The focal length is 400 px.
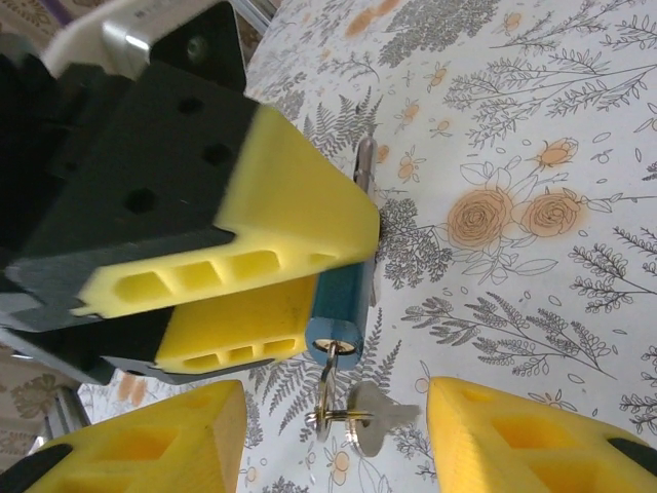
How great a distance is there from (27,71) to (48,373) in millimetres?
664

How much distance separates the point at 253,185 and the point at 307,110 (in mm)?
403

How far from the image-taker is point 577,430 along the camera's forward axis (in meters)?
0.066

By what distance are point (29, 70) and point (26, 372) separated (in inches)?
25.94

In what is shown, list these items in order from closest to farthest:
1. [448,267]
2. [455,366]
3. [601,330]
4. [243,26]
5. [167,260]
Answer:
[167,260] < [601,330] < [455,366] < [448,267] < [243,26]

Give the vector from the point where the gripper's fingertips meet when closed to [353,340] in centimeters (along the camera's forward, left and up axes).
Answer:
(0.1, -0.4, 1.3)

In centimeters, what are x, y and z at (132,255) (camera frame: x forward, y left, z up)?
(7.1, 3.5, -0.2)

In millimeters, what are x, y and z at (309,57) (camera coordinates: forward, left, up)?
(514, 28, 243)

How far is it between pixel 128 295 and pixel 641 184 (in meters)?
0.221

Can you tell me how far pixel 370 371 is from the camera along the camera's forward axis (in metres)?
0.247

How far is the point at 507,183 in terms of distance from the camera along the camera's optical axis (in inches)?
9.39

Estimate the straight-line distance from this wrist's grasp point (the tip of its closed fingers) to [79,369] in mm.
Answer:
75

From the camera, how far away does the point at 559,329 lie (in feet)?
0.611

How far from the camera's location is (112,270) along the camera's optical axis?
0.240 ft

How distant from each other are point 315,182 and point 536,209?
176 millimetres

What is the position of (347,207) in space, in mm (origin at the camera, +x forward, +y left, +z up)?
(91, -4, 9)

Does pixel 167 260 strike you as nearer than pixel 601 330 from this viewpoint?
Yes

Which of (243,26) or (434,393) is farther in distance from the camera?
(243,26)

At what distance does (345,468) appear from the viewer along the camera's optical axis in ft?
0.753

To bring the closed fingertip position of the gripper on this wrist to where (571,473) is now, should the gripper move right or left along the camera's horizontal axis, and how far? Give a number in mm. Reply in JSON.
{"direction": "right", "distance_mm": 35}

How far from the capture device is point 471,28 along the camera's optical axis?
32.1cm

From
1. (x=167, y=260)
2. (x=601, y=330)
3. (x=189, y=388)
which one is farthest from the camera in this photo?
(x=189, y=388)

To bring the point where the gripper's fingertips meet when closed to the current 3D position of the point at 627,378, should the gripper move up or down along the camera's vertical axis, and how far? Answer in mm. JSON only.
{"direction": "down", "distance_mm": 18}

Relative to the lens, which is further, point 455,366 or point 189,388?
point 189,388

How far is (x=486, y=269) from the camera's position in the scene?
0.224 m

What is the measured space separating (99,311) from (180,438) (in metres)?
0.034

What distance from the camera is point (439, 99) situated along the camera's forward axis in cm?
31.2
